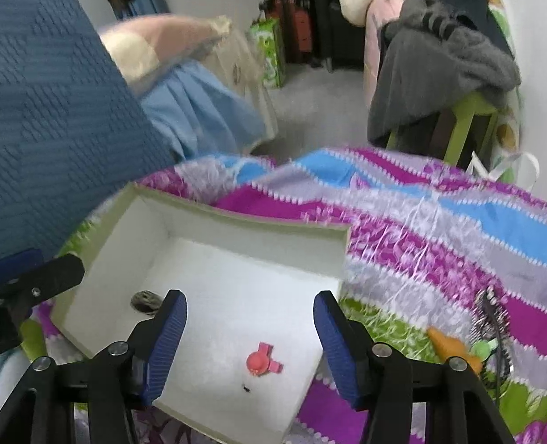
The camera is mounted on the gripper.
**Question:** How far does the white open box seen at column 240, row 226 lie from the point of view of this shot? Answer in m. Just the number.
**Answer:** 0.248

